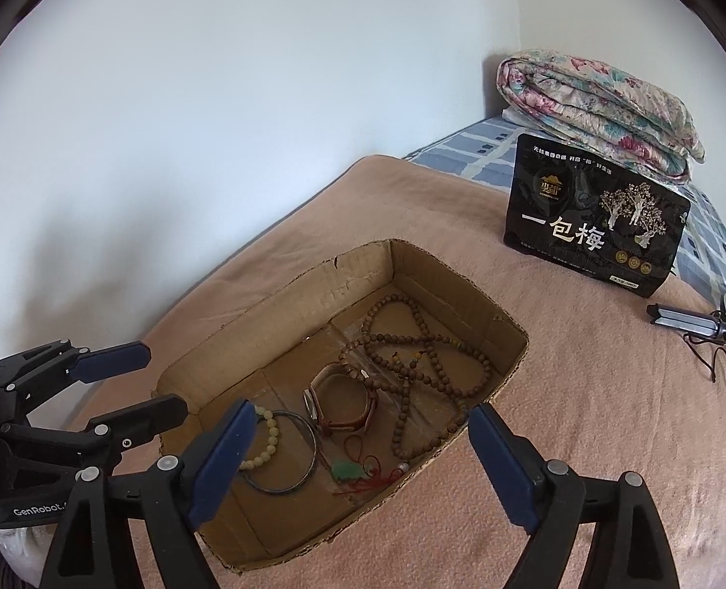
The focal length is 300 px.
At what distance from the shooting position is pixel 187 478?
0.06 m

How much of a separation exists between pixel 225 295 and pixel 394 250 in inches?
8.27

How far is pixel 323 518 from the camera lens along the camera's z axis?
17.2 centimetres

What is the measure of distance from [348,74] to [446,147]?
32.6 cm

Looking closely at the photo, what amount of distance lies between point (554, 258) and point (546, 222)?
51 mm

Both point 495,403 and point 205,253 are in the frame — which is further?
point 205,253

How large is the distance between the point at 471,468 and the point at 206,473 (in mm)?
196

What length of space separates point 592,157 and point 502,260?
6.90 inches

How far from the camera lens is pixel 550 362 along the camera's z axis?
0.24m

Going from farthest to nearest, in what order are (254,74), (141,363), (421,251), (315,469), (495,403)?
(254,74) → (421,251) → (495,403) → (315,469) → (141,363)

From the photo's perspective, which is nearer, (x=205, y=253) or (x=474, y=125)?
(x=205, y=253)

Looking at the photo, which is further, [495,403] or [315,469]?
[495,403]

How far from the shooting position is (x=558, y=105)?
26.11 inches

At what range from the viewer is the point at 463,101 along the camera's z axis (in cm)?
72.3

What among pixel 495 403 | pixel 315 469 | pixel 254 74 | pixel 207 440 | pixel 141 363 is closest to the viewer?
pixel 207 440

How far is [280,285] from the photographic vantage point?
345 mm

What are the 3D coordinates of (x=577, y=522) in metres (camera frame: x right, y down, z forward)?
(0.051, 0.051, 0.041)

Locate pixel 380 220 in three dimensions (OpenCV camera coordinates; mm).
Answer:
(25, -103, 415)

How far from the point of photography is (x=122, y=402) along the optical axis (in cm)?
25.5

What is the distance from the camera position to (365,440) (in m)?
0.21

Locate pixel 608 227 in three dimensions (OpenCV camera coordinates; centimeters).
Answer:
(28.8, -8.5, 26.4)

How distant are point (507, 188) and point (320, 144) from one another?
0.33m

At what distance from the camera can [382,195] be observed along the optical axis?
0.46m
